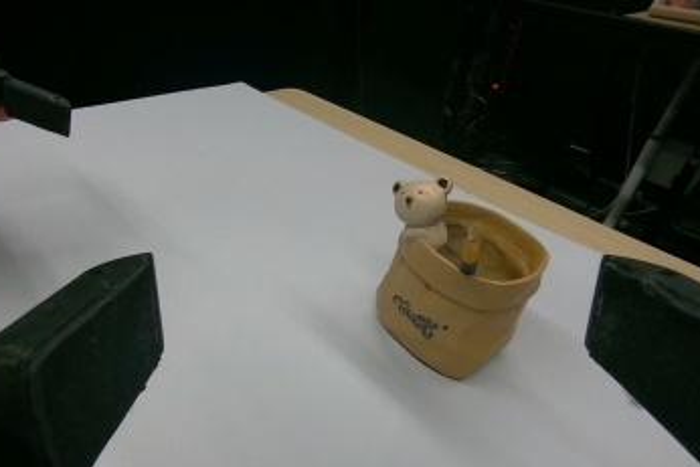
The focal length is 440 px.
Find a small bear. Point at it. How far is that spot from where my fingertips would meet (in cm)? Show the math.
Where the fingertips would meet: at (369, 267), depth ≈ 11.2 cm
Small bear: at (419, 195), depth ≈ 22.4 cm
Ahead = object depth - fingertip depth = 22.4 - 11.2 = 11.2 cm
Right of the fingertips ≈ 3.4 cm
Down from the fingertips ≈ -3.0 cm
Straight-line distance = √(ahead² + right² + down²) = √(11.2² + 3.4² + (-3.0)²) = 12.1 cm
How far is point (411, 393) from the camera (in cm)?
24.5
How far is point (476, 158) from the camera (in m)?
2.009
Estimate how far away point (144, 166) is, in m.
0.428
